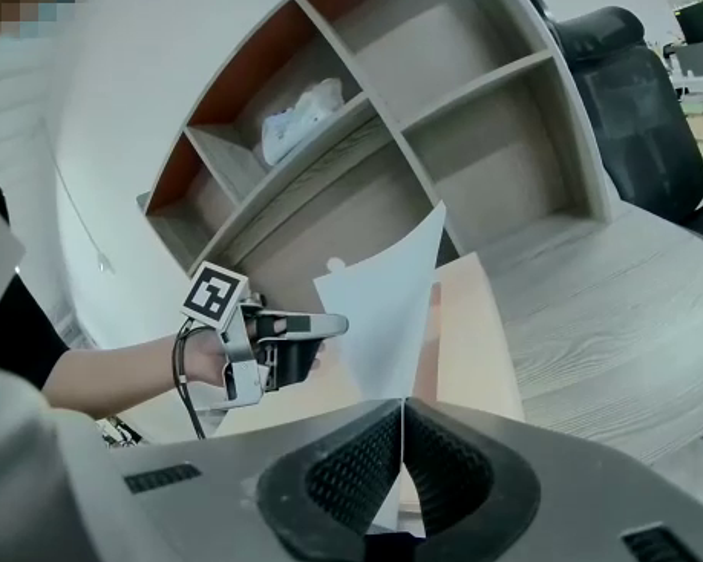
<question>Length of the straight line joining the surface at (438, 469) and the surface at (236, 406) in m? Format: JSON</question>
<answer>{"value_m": 0.231}</answer>
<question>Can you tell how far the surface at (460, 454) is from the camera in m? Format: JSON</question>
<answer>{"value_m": 0.060}</answer>
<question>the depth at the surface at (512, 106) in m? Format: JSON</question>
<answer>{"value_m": 0.291}</answer>
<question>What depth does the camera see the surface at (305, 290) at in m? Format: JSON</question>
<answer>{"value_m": 0.673}</answer>
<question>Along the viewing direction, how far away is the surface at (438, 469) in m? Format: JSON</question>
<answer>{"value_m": 0.071}</answer>
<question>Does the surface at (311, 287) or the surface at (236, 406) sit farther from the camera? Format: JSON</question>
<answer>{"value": "surface at (311, 287)"}</answer>
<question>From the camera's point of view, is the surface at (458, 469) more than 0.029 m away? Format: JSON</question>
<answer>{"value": true}</answer>
